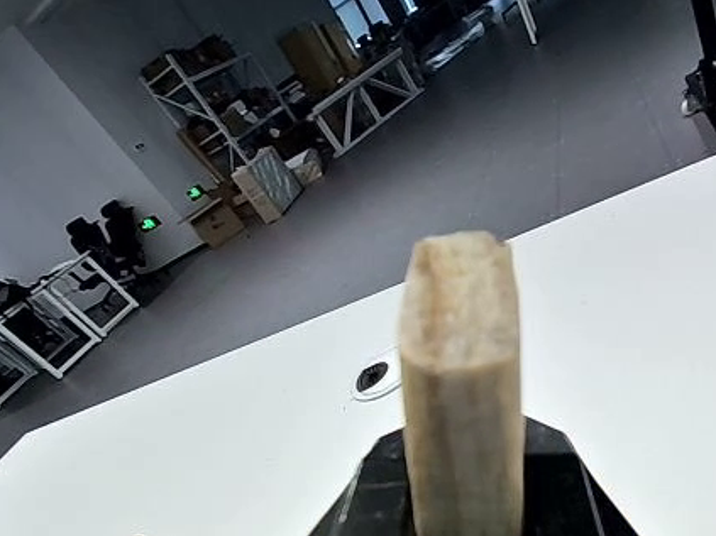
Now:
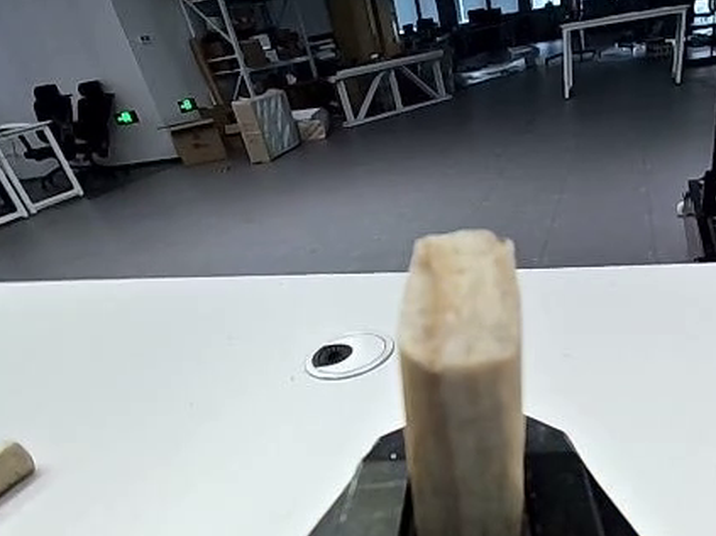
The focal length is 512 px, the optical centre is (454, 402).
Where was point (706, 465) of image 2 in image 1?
out of view
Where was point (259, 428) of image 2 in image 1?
[325, 465]
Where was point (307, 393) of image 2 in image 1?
[356, 421]
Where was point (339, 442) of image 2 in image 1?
hidden
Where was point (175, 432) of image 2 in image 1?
[259, 489]
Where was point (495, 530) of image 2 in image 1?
on the gripper
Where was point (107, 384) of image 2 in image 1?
[196, 466]
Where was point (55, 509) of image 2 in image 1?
out of view
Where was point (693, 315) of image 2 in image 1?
[691, 226]
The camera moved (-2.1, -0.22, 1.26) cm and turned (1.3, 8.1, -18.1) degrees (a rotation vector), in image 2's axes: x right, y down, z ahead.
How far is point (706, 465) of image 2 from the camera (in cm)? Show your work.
Same point in image 1: out of view, so can't triangulate
Depth: about 20.3 cm
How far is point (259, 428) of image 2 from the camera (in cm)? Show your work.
Same point in image 1: (325, 465)
Lens distortion: small
Without the rotation = (325, 465) rotated by (-1.3, -8.1, 18.1) degrees = (229, 423)
Parallax in x = 229 - 259 = -30 px
Pixels from centre = 229 - 454 = -225 px
Depth = (focal length * move right - pixels from centre * move ahead) / parallax = (512 * (-2.1) - (-225) * 1.26) / (-30) = (-1075.2 - (-283.5)) / (-30) = -791.7 / (-30) = 26.4 cm
